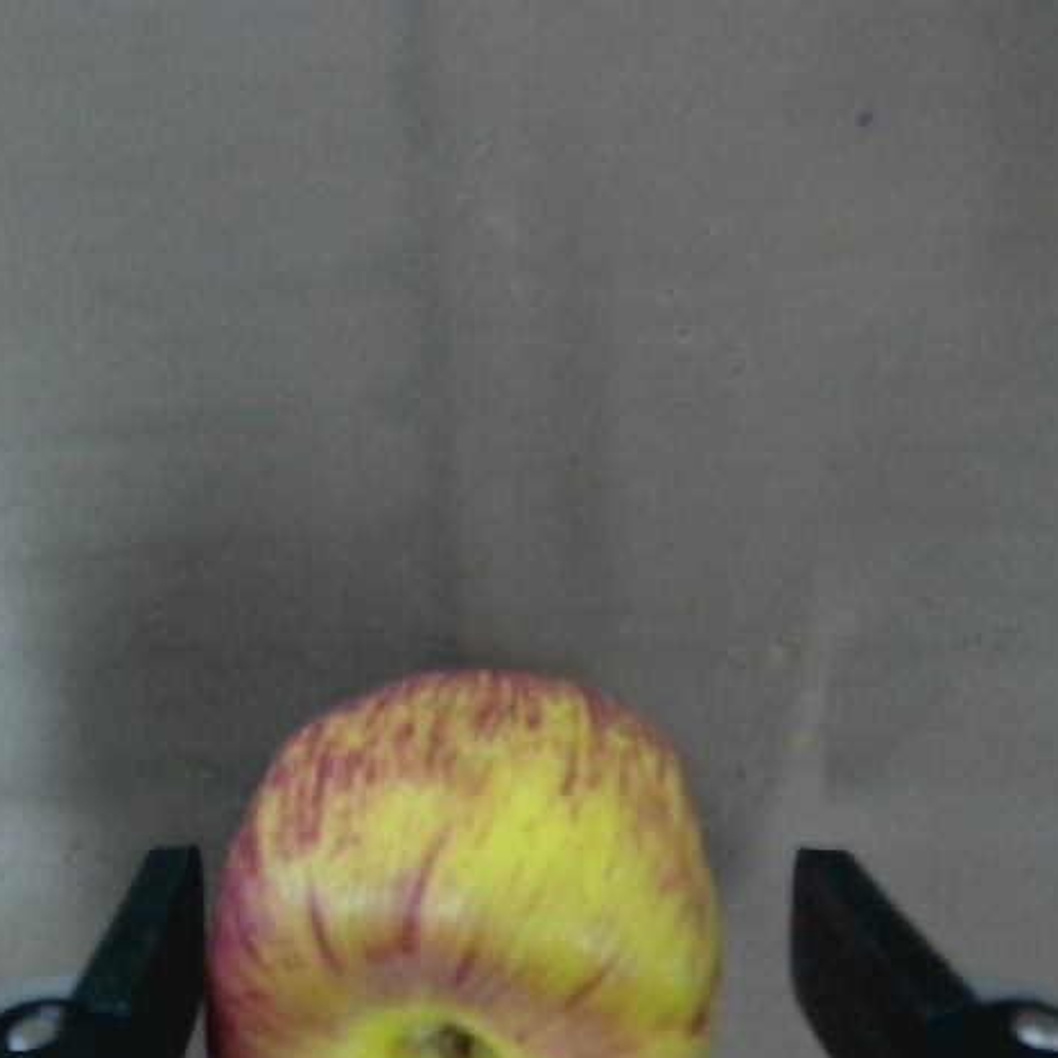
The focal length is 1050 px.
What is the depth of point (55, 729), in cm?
17.5
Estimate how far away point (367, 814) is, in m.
0.12
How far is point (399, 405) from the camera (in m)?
0.16
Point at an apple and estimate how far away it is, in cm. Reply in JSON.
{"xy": [466, 898], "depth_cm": 10.7}
